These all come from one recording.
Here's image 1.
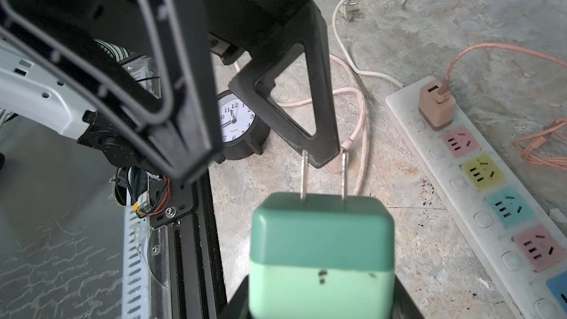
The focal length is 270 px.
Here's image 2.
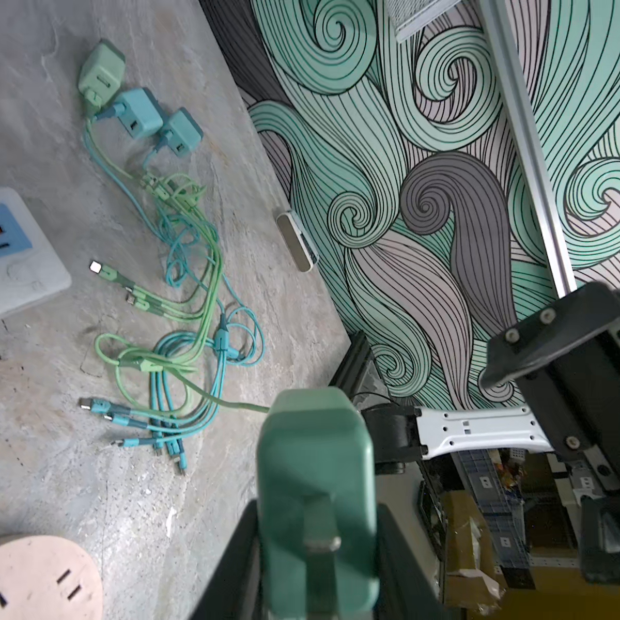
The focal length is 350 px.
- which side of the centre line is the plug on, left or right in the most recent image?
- left
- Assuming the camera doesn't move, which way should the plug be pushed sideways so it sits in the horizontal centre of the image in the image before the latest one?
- left
